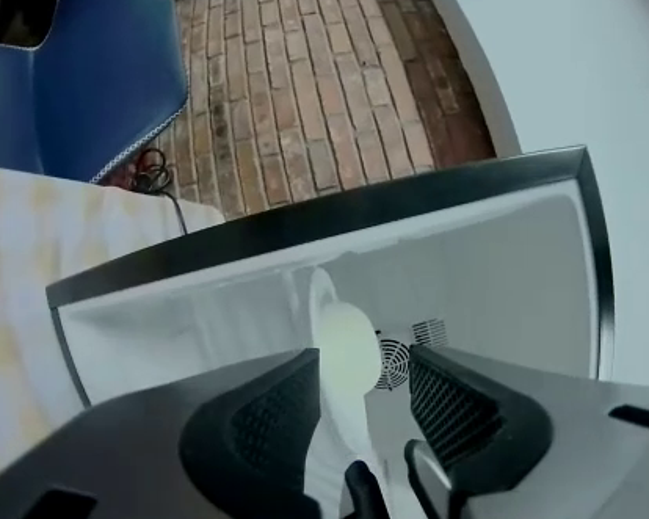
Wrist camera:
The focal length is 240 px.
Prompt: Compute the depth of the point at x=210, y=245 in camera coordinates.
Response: From the look of it, the point at x=210, y=245 is 12.5 cm from the camera.

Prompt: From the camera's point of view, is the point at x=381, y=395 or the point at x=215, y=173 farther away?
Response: Between the point at x=215, y=173 and the point at x=381, y=395, the one lying at greater depth is the point at x=215, y=173.

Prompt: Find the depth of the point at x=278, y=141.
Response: In this image, the depth of the point at x=278, y=141 is roughly 52.1 cm.

